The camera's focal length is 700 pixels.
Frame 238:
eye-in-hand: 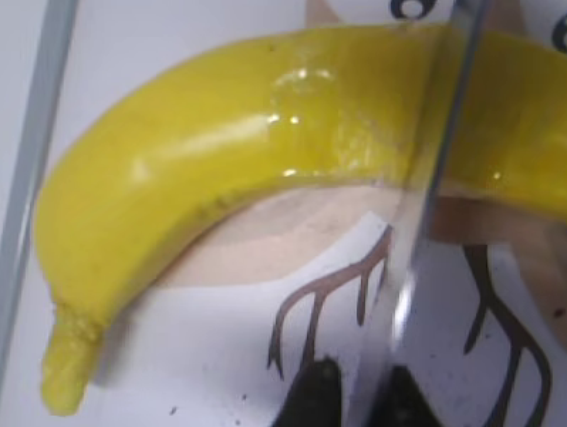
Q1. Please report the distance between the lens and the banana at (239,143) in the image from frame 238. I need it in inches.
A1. 5.4 inches, roughly.

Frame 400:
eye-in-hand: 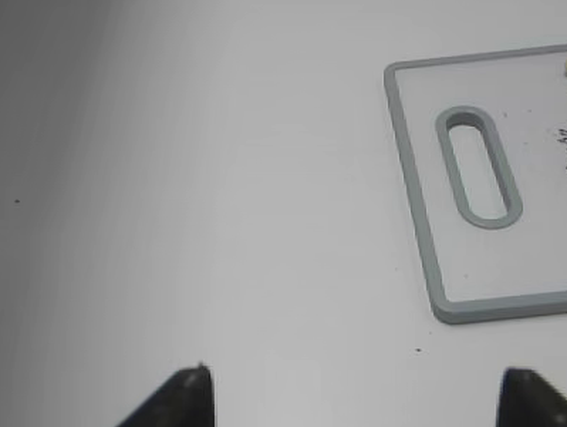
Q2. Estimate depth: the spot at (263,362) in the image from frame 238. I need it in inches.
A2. Maybe 6.7 inches.

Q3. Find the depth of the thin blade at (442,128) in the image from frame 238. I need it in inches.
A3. Around 5.1 inches.

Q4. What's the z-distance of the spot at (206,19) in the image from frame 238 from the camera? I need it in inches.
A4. Estimated at 6.8 inches.

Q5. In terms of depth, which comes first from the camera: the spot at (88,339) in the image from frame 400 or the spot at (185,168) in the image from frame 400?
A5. The spot at (88,339) in the image from frame 400, by the look of it.

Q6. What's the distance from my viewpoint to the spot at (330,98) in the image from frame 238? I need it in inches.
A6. The spot at (330,98) in the image from frame 238 sits about 5.2 inches away.

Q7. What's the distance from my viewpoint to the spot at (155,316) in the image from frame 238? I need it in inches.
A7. The camera is 6.9 inches from the spot at (155,316) in the image from frame 238.

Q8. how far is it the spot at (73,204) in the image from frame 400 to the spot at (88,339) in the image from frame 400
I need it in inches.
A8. I get 4.3 inches.

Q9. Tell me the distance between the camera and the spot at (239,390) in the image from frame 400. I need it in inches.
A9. Somewhere near 14.6 inches.

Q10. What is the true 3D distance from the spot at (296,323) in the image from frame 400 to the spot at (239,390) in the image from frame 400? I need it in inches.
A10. Straight line: 1.9 inches.

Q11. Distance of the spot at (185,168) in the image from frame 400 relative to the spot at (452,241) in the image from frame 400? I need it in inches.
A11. 7.5 inches or so.

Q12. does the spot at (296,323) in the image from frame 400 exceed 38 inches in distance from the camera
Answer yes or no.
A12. No.

